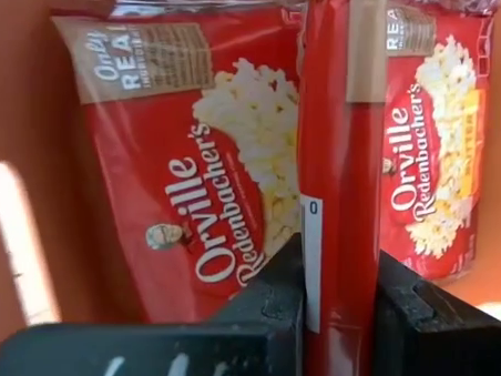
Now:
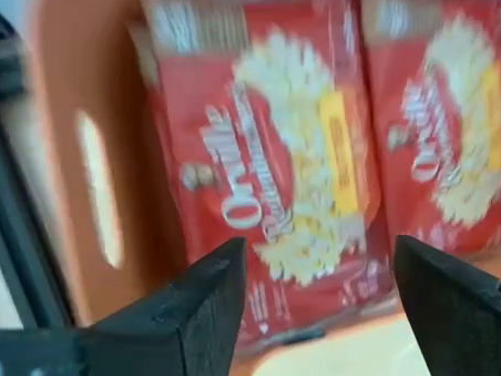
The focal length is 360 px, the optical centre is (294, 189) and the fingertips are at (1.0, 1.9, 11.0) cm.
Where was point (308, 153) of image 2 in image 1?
[280, 188]
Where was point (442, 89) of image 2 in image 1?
[427, 116]
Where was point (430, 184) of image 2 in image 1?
[408, 213]
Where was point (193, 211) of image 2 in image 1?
[159, 271]
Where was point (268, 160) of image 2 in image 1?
[239, 202]
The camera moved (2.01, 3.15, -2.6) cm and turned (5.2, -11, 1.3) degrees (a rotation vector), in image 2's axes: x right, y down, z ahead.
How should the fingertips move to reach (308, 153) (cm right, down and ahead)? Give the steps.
In image 1: (280, 188)
Lens distortion: small
Corrected for the turn = (280, 188) rotated by (-5.2, 11, -1.3) degrees = (350, 221)
Shift in y = 221 - 153 = 68 px
Pixels from centre = 221 - 189 = 32 px
Depth = (focal length · move down - pixels from centre · move ahead) / shift = (360 · 3.15 - 32 · (-2.6)) / 68 = (1134 - (-83.2)) / 68 = 1217.2 / 68 = 17.9 cm
Right of the camera = (x - centre x) · depth / focal length = (308 - 294) · 17.9 / 360 = 0.7 cm
Down from the camera = (y - centre y) · depth / focal length = (153 - 189) · 17.9 / 360 = -1.8 cm
Offset = (right, down, depth) - fingertips = (0.7, -1.8, 17.9) - (1.0, 1.9, 11.0) = (-0.3, -3.7, 6.9) cm
Would the fingertips close on that exact spot? no
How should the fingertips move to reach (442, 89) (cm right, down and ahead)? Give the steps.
In image 1: (427, 116)
Lens distortion: small
Corrected for the turn = (427, 116) rotated by (-5.2, 11, -1.3) degrees = (508, 140)
Shift in x = 508 - 442 = 66 px
Pixels from centre = 508 - 294 = 214 px
Depth = (focal length · move right - pixels from centre · move ahead) / shift = (360 · 2.01 - 214 · (-2.6)) / 66 = (723.6 - (-556.4)) / 66 = 1280 / 66 = 19.4 cm
Right of the camera ≈ 8.1 cm
Down from the camera ≈ -5.5 cm
Offset = (right, down, depth) - fingertips = (8.1, -5.5, 19.4) - (1.0, 1.9, 11.0) = (7.1, -7.4, 8.4) cm
Would the fingertips close on that exact spot? no
